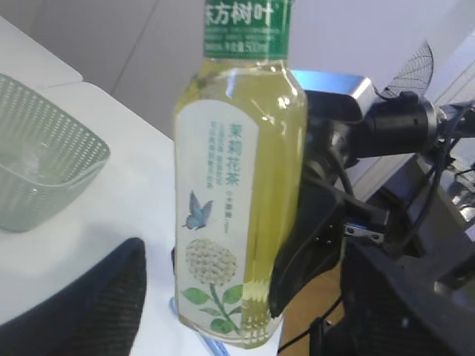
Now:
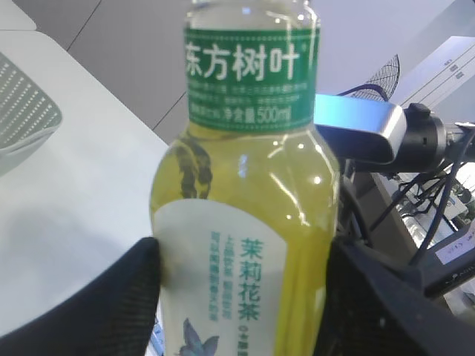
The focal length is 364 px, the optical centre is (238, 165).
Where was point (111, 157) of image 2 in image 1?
[155, 182]
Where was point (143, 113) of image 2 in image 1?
hidden
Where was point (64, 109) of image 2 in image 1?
[111, 144]
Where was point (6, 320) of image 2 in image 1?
hidden
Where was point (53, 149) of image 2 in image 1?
[106, 180]
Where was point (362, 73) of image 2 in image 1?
[387, 71]
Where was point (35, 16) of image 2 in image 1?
[81, 68]
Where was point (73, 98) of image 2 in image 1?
[119, 135]
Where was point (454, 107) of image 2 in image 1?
out of view
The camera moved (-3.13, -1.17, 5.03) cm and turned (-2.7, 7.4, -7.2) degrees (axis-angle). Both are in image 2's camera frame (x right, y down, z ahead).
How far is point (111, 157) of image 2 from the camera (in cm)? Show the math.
Match in image 1: (155, 182)
Lens distortion: small
Without the rotation = (155, 182) rotated by (2.7, -7.4, 7.2) degrees = (103, 151)
Parallax in x = 103 - 111 = -8 px, too small to triangulate
Estimated depth ~ 59.7 cm
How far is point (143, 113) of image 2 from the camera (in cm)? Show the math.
Match in image 1: hidden, so can't triangulate
Estimated depth ~ 126.6 cm
